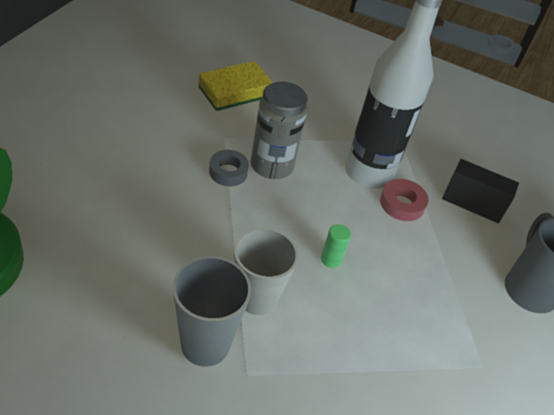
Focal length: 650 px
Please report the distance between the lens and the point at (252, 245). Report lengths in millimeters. 772 millimetres.
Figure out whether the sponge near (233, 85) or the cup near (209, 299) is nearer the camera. The cup.
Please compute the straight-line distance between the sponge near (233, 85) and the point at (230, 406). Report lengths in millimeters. 524 millimetres.
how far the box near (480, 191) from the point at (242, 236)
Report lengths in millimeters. 376 millimetres.
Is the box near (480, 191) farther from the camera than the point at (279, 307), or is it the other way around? The box near (480, 191).
